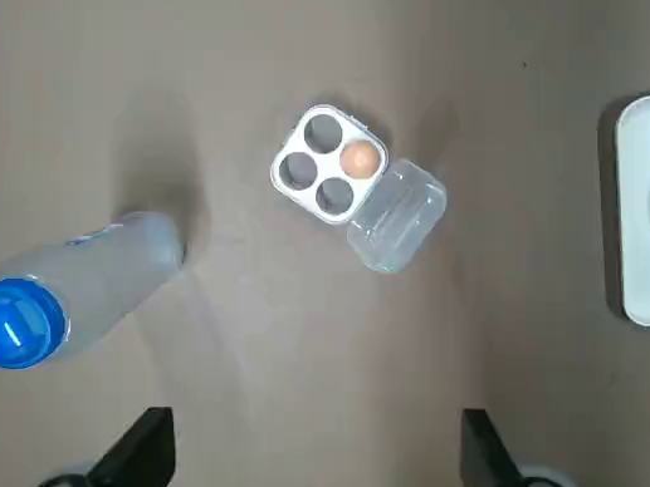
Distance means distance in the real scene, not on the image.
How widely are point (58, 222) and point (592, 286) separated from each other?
2.069 feet

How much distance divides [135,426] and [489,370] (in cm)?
54.1

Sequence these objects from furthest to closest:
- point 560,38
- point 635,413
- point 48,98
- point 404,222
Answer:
point 635,413 → point 48,98 → point 560,38 → point 404,222

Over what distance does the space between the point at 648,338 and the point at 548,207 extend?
213mm

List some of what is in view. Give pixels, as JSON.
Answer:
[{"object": "open clear egg carton", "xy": [327, 180]}]

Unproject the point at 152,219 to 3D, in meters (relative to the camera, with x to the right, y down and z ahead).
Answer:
(-0.185, -0.026, 0.535)

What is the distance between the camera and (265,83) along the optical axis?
1.749 feet

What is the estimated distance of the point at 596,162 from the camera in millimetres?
535

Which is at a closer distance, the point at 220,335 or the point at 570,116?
the point at 570,116

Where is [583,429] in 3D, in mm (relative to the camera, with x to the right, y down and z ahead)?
(334, 241, 603)

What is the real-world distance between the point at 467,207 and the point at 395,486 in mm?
377

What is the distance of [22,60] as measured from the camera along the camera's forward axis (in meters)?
0.538

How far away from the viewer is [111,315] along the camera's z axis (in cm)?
40.2

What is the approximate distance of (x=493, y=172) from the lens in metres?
0.543

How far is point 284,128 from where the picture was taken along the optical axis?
0.542 meters

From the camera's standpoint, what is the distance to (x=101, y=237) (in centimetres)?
43.5

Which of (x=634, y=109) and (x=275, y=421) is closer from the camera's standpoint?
(x=634, y=109)

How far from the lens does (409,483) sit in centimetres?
62.8
